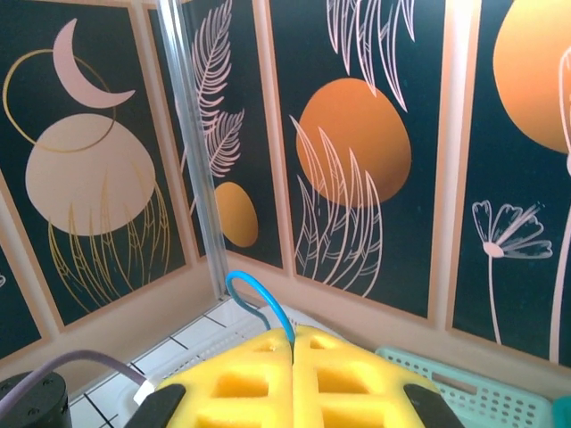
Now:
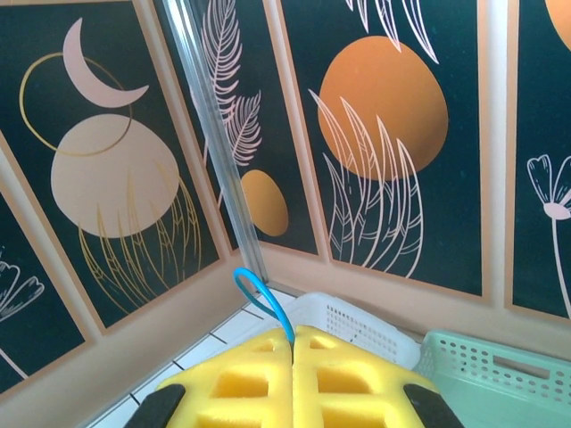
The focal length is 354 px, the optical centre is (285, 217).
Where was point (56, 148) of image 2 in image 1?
[35, 142]
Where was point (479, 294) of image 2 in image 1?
[425, 316]
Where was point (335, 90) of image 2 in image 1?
[314, 120]
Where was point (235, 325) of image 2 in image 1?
[197, 330]
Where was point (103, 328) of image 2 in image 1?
[62, 326]
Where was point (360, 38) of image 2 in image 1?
[341, 78]
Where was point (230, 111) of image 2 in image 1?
[212, 123]
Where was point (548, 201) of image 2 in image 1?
[487, 240]
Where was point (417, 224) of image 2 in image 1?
[377, 249]
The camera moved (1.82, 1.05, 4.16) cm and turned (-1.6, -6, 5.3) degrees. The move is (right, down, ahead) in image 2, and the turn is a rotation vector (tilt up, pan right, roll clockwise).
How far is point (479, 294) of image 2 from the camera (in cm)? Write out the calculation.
Match in image 1: (425, 316)
Lens distortion: small
Without the rotation = (425, 316) rotated by (1.6, 6, -5.3) degrees = (477, 294)
Parallax in x = 477 - 479 = -2 px, too small to triangulate
Depth by eye: about 57.1 cm
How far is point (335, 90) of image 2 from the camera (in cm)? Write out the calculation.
Match in image 1: (314, 120)
Lens distortion: small
Without the rotation = (314, 120) rotated by (1.6, 6, -5.3) degrees = (342, 104)
Parallax in y = 104 - 90 = 14 px
Pixels from centre = 104 - 217 = -113 px
Depth = (focal length * move down - pixels from centre * move ahead) / parallax = (354 * 1.05 - (-113) * 4.16) / 14 = (371.7 - (-470.08)) / 14 = 841.78 / 14 = 60.1 cm
